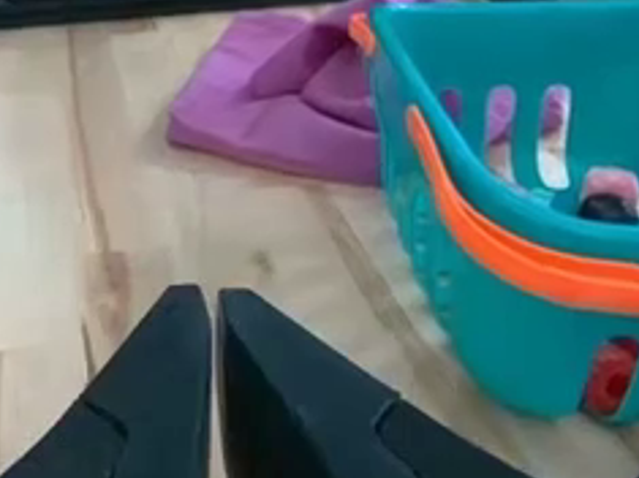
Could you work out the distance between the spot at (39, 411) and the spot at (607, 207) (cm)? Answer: About 26.6 centimetres, straight-line.
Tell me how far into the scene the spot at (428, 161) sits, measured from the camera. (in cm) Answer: 30.6 centimetres from the camera.
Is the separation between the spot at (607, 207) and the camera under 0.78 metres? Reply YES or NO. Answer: YES
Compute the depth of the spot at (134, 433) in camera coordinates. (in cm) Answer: Approximately 6.9 centimetres.
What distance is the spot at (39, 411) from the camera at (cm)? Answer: Its depth is about 31.4 centimetres.
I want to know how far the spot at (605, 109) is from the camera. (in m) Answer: Around 0.469 metres.
